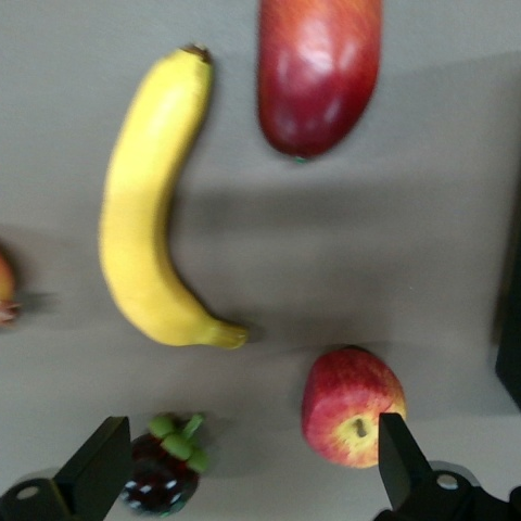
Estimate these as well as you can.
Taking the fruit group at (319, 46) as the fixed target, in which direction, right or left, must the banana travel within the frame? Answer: right
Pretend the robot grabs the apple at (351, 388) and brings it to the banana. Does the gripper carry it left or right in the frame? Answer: left
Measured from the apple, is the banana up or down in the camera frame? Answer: up
